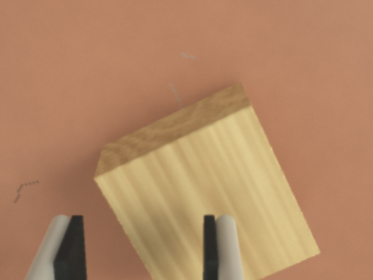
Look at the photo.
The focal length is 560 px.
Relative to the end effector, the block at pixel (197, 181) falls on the right.
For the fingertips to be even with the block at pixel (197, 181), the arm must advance 1.1 cm.
